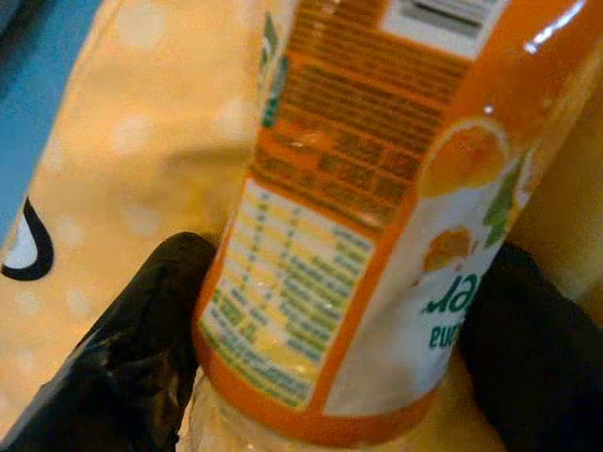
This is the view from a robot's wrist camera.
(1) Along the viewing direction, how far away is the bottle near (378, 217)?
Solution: 2.2 in
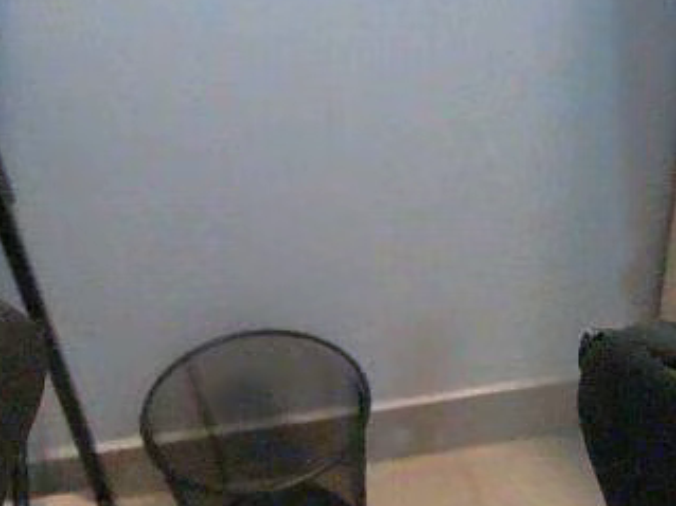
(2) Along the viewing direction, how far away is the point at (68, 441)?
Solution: 43.6 in
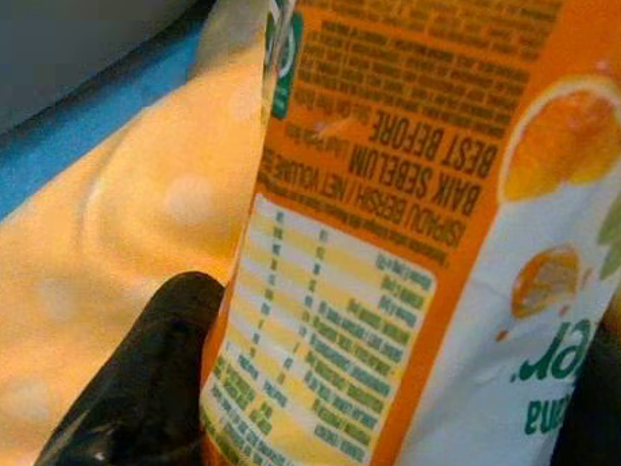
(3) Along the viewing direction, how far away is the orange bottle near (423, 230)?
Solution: 2.2 in
